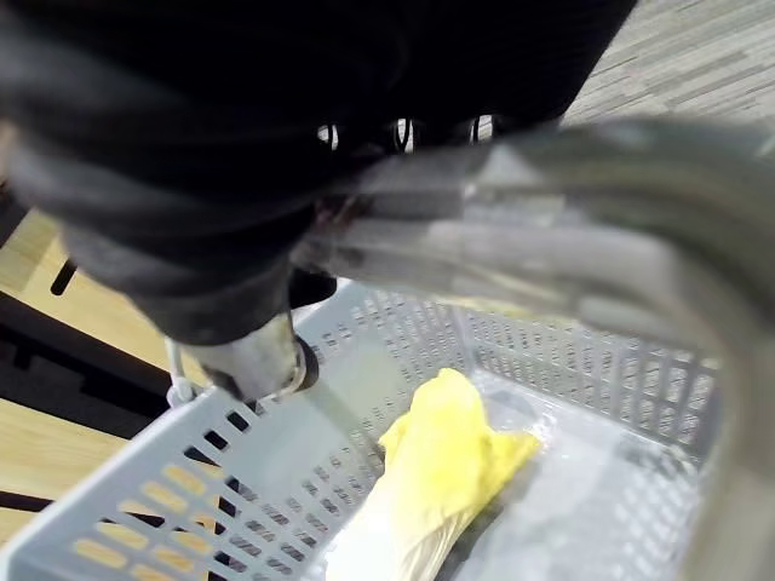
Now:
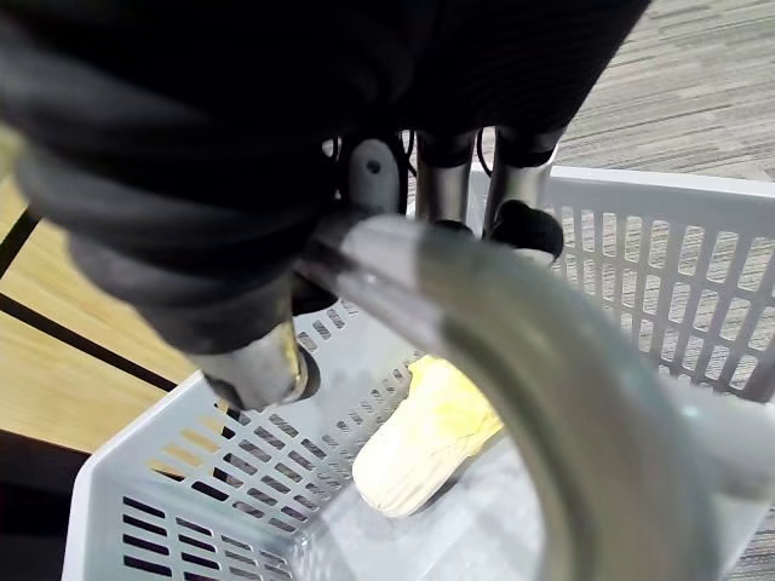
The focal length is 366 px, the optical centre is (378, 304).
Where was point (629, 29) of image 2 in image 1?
on the gripper
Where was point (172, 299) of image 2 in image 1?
on the gripper
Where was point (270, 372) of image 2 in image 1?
on the gripper
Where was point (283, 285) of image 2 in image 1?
on the gripper
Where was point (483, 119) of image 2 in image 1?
on the gripper
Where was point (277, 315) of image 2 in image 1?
on the gripper
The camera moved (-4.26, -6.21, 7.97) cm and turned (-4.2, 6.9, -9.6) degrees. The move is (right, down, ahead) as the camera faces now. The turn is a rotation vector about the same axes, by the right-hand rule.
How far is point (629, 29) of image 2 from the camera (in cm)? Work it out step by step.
Same point in image 1: it moves with the camera, so can't triangulate
Depth by eye ≈ 6.3 cm
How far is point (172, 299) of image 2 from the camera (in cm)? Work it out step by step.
Same point in image 1: it moves with the camera, so can't triangulate
Depth by eye ≈ 6.6 cm
